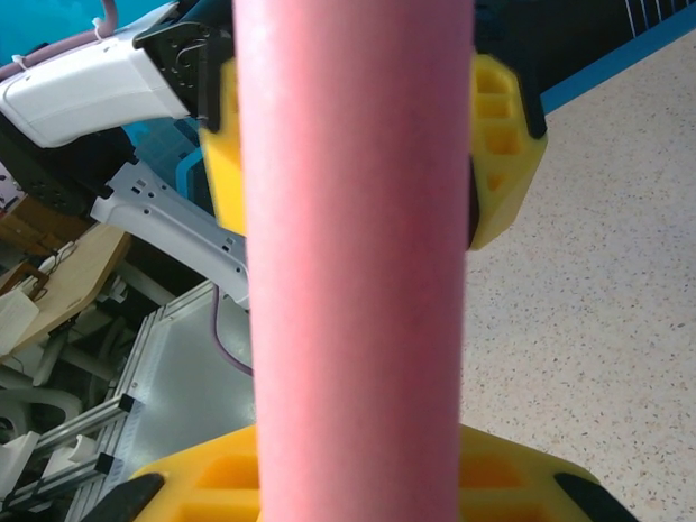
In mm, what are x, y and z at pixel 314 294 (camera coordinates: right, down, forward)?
(-3, 4, 46)

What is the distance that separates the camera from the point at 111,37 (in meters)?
0.297

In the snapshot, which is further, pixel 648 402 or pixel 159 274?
pixel 159 274

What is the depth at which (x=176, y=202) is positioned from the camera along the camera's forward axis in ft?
1.466

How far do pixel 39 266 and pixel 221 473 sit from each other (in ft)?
8.669

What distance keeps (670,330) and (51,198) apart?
567 millimetres

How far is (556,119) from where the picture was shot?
0.637 meters

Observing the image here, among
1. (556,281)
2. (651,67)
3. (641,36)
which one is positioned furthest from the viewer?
(641,36)

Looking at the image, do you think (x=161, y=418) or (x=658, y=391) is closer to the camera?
(x=658, y=391)

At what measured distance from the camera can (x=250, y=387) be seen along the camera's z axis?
660 millimetres

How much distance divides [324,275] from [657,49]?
77.9cm

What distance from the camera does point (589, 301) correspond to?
1.419ft

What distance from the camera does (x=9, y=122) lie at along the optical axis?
0.353 m

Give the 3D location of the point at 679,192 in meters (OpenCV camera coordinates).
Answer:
(0.344, -0.071, 0.450)

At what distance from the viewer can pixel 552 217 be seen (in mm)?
527

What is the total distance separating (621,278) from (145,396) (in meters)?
0.804

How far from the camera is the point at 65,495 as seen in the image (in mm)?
781

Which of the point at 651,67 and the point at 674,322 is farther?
the point at 651,67

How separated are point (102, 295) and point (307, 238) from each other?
1.782m

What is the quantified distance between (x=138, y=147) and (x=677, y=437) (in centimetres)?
81.3

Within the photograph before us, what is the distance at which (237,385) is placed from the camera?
0.684 metres

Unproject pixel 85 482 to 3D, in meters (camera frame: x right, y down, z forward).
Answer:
(-0.458, 0.387, 0.758)

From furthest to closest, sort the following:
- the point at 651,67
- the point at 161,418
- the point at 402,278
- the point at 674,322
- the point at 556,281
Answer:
the point at 161,418 > the point at 651,67 > the point at 556,281 > the point at 674,322 > the point at 402,278
